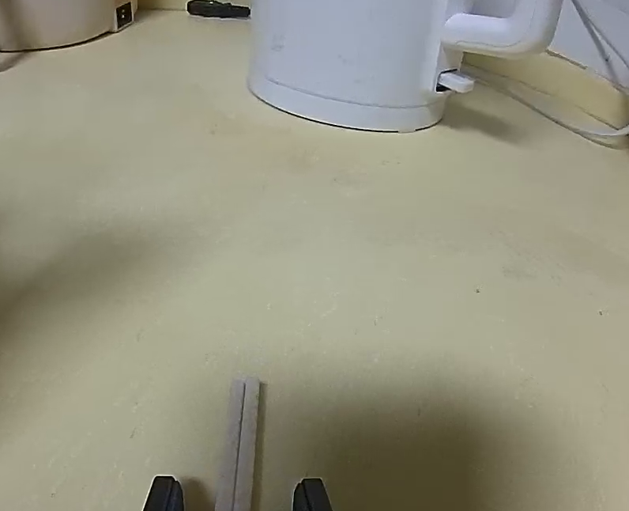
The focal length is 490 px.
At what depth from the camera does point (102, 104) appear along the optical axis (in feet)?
0.98

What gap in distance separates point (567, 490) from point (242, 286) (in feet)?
0.46

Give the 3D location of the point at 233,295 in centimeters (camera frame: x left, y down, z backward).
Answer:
(3.0, 1.5, -17.8)

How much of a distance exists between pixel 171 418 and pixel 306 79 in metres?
0.22

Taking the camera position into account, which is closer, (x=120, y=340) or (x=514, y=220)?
(x=120, y=340)

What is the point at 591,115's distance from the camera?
44.0 centimetres

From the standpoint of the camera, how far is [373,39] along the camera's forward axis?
0.26m

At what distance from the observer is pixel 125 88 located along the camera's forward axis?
1.049 ft

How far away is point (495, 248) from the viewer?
226 millimetres

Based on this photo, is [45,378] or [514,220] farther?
[514,220]

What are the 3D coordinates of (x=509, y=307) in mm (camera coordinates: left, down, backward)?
(-83, 18, -196)

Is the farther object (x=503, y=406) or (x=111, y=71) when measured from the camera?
(x=111, y=71)

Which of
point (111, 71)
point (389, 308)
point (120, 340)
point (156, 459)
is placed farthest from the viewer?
point (111, 71)

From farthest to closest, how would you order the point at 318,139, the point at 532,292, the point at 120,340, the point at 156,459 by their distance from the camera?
the point at 318,139, the point at 532,292, the point at 120,340, the point at 156,459

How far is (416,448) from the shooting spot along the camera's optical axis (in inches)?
5.51

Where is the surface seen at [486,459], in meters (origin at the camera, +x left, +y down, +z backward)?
(-0.057, 0.062, -0.140)

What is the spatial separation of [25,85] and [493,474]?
40.6cm

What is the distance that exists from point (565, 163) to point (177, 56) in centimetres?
31.2

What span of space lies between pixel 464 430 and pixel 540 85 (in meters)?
0.43

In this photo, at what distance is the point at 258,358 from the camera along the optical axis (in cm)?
15.8

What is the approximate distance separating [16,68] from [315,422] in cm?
41.6

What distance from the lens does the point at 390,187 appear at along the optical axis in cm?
25.0

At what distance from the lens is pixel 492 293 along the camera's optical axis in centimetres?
20.1
